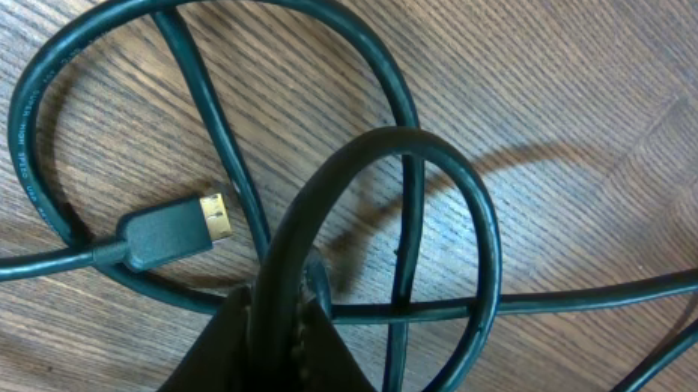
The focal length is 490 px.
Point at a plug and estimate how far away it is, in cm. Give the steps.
Pixel: (167, 232)
Edges: (126, 245), (226, 215)
Size in the image = sqrt((226 - 126)^2 + (245 - 215)^2) = 104 px
Real size: about 2.6 cm
Depth = focal length * real size / size in the image = 490 * 2.6 / 104 = 12.2 cm
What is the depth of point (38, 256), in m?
0.120
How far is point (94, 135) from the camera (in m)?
0.119
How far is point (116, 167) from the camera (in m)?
0.123
